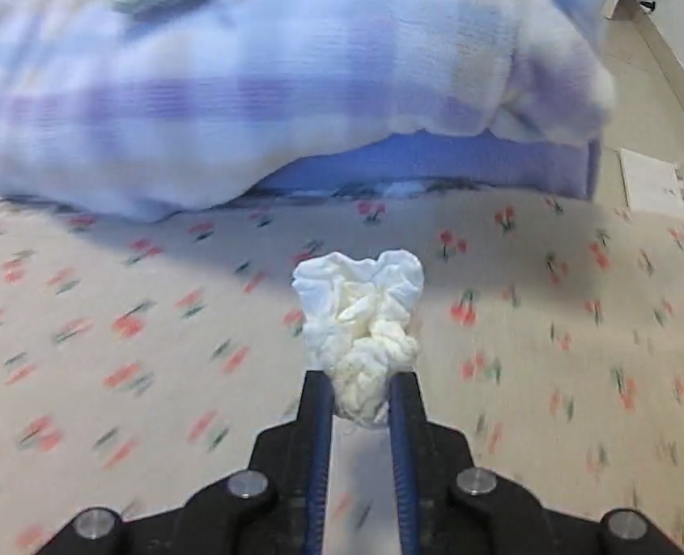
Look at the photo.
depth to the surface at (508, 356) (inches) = 9
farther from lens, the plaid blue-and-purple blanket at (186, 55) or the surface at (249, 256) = surface at (249, 256)
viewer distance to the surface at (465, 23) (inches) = 7
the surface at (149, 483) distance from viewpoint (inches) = 7
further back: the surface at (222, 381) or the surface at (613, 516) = surface at (222, 381)
